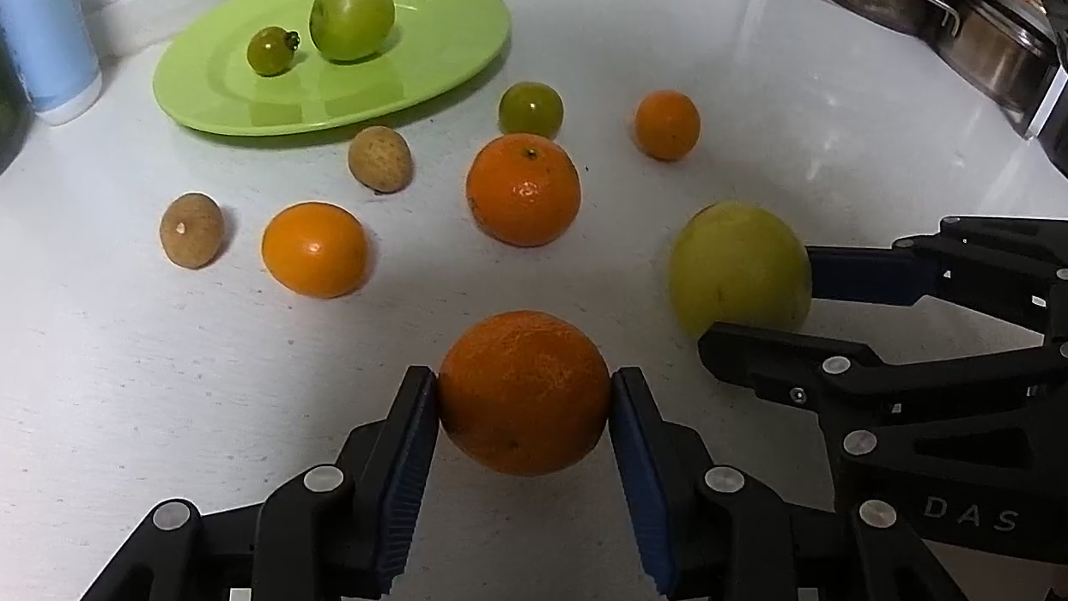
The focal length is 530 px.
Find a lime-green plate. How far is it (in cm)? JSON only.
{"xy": [442, 75], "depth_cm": 25.1}
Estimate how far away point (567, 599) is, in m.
0.118
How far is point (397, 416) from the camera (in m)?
0.093
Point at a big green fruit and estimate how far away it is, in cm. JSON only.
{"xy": [352, 18], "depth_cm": 25.3}
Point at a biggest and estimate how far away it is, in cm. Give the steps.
Pixel: (524, 190)
Endpoints: (464, 190), (581, 190)
Apparent size = 581 - 464 = 117 px
Real size ≈ 4.2 cm
Depth = focal length * real size / apparent size = 530 * 4.2 / 117 = 19.0 cm
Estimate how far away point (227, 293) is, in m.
0.175
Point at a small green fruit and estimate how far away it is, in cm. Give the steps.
Pixel: (530, 111)
Endpoints: (498, 106), (563, 113)
Apparent size = sqrt((563 - 498)^2 + (113 - 106)^2) = 65 px
Real size ≈ 3.0 cm
Depth = focal length * real size / apparent size = 530 * 3.0 / 65 = 24.5 cm
